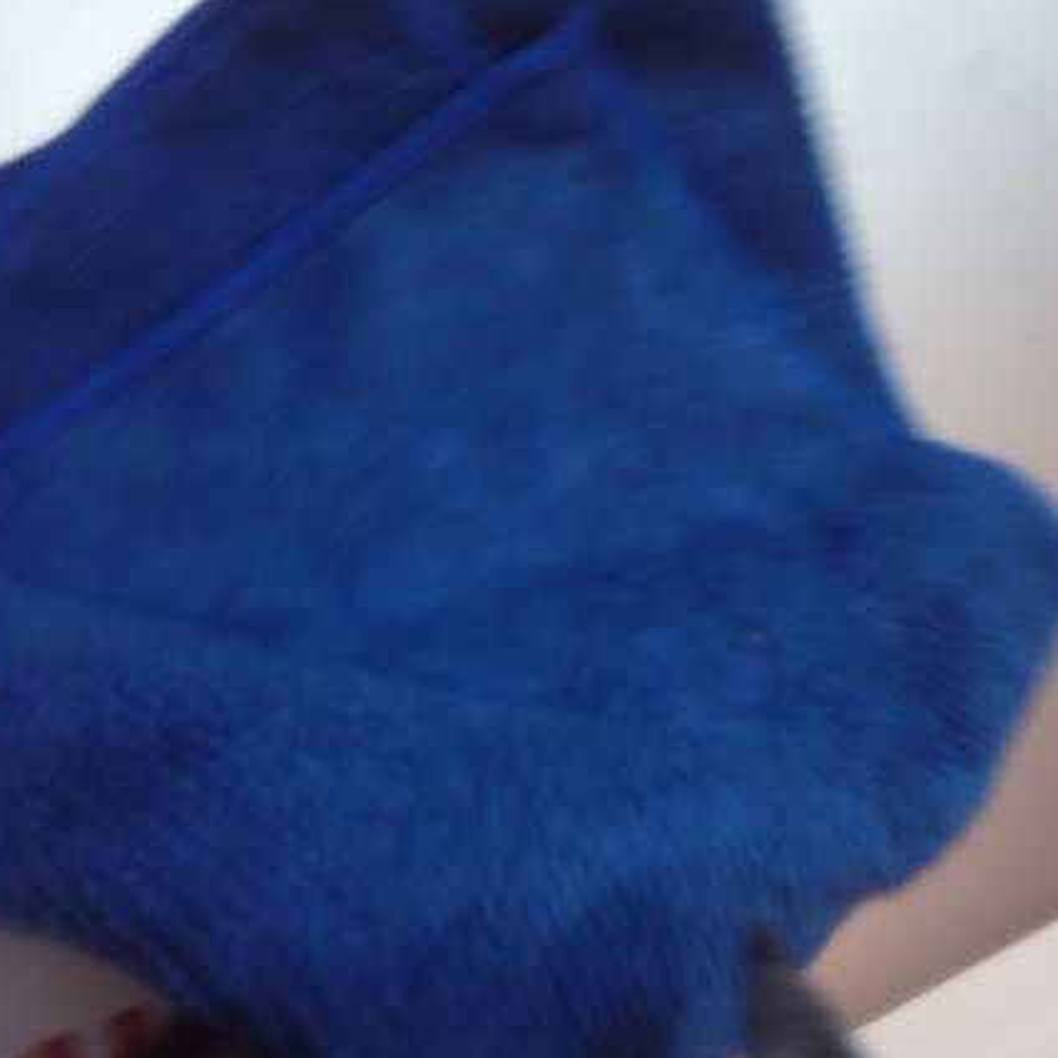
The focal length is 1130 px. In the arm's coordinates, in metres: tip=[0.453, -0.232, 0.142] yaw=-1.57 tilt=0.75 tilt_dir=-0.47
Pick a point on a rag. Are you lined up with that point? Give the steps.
Rag: pixel (436, 558)
Spot straight below the gripper: (402, 874)
Error right in the image ≈ 0.006 m
Error up in the image ≈ 0.040 m
Image right, in the arm's axes = (cos(yaw), sin(yaw)) = (cos(-1.57), sin(-1.57)) = (0.001, -1.000)
Image up, in the arm's axes = (-sin(yaw), cos(yaw)) = (1.000, 0.001)
Move = error right × image right + error up × image up = 0.006 × (0.001, -1.000) + 0.040 × (1.000, 0.001) = (0.040, -0.006) m
Goal = tip + move = (0.453, -0.232) + (0.040, -0.006) = (0.493, -0.238) m
Distance to move = √(0.040² + (-0.006)²) = 0.040 m
Lined up (within 0.02 m)? 0.040 ≥ 0.02, so no
